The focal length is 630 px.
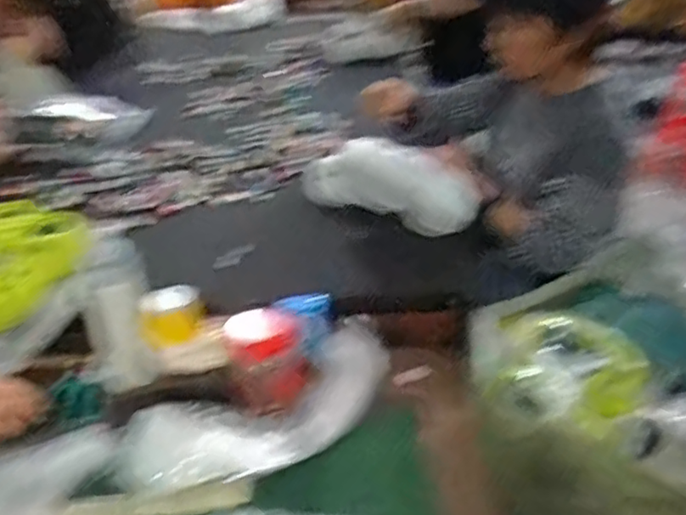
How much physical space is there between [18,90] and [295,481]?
5.779 feet

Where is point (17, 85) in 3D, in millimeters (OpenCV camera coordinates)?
(-1042, -551, 2042)

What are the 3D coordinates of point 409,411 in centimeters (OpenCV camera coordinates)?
(10.1, 23.2, 93.9)

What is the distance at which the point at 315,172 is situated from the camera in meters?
1.254

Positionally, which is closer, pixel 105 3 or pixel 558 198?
pixel 558 198

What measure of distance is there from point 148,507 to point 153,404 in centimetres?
15.0

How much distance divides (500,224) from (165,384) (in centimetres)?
67.9

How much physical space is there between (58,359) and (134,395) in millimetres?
204

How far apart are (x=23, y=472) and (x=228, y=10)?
230.3 centimetres

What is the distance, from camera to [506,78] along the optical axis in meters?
1.323

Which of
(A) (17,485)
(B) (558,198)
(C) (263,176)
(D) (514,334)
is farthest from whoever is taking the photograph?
(C) (263,176)

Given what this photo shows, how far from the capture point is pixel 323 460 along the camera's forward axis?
87.5 centimetres

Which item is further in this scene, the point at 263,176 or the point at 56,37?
the point at 56,37

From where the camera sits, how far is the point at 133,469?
82.4 cm

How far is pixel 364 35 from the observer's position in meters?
2.299

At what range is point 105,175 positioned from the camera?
1.453 metres

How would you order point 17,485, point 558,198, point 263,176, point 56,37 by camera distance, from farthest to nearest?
point 56,37 → point 263,176 → point 558,198 → point 17,485

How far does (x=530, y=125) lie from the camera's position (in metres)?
1.430

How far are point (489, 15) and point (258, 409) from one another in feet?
2.781

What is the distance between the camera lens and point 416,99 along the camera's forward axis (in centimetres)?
132.0

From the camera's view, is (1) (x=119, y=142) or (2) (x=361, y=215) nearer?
(2) (x=361, y=215)

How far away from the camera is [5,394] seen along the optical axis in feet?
2.612

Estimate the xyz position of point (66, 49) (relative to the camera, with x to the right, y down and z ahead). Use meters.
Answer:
(-1.002, -0.754, 2.307)
